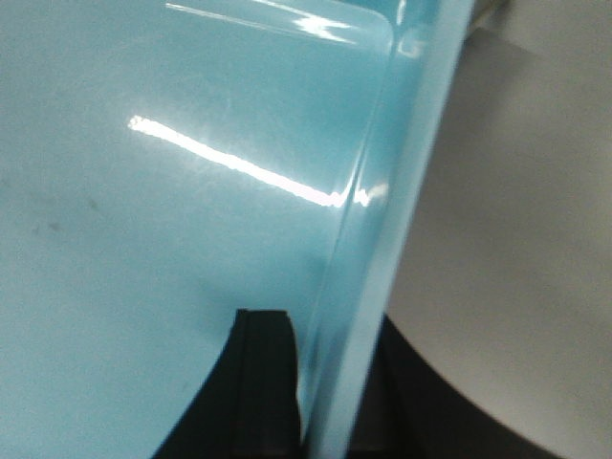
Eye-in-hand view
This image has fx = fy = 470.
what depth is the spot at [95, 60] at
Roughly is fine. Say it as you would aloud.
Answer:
One hundred seventy-five millimetres
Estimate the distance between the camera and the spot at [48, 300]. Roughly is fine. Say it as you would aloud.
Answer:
One hundred sixty-four millimetres
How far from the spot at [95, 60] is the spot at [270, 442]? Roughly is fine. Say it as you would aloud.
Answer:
One hundred fifty-seven millimetres
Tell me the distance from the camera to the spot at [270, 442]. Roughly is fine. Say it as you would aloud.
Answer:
Sixty-eight millimetres
